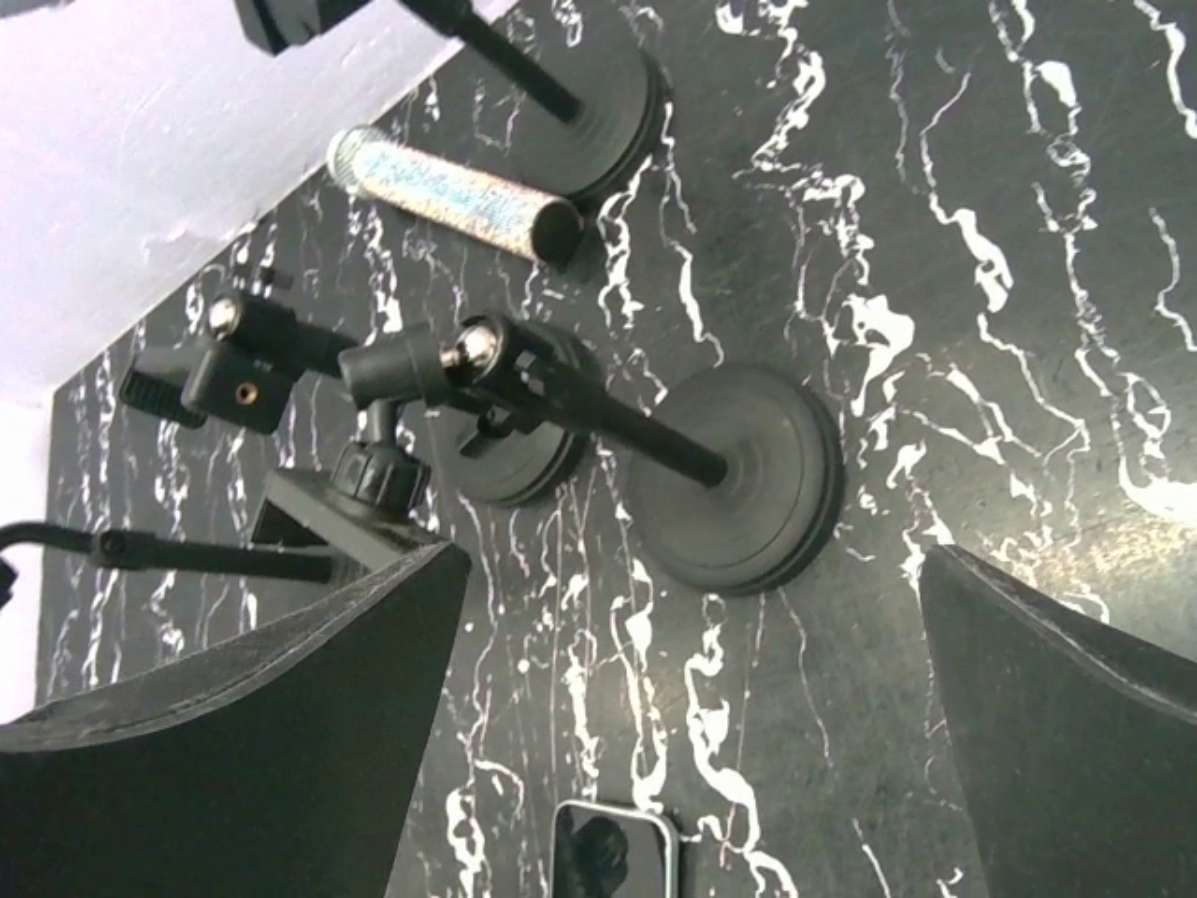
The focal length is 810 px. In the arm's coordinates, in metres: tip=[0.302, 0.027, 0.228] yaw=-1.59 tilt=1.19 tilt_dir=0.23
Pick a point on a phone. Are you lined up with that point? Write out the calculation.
Phone: at (618, 842)
Spot straight below the gripper: (979, 622)
Offset right in the picture ≈ -0.174 m
Offset up in the picture ≈ -0.099 m
Picture right, in the arm's axes = (cos(yaw), sin(yaw)) = (cos(-1.59), sin(-1.59)) = (-0.019, -1.000)
Picture up, in the arm's axes = (-sin(yaw), cos(yaw)) = (1.000, -0.019)
Move = offset right × picture right + offset up × picture up = -0.174 × (-0.019, -1.000) + (-0.099) × (1.000, -0.019) = (-0.096, 0.176) m
Goal = tip + move = (0.302, 0.027) + (-0.096, 0.176) = (0.206, 0.203) m
Length of the move = √((-0.096)² + 0.176²) = 0.200 m
Lined up (within 0.02 m)? 0.200 ≥ 0.02, so no
